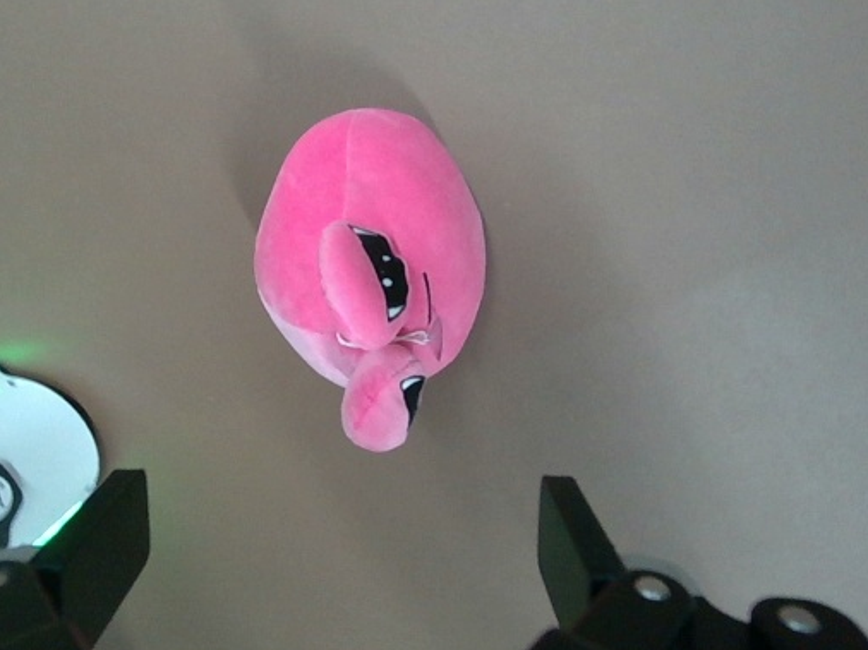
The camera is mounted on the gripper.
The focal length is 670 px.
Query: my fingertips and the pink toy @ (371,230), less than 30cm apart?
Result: Yes
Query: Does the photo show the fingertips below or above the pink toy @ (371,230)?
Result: Below
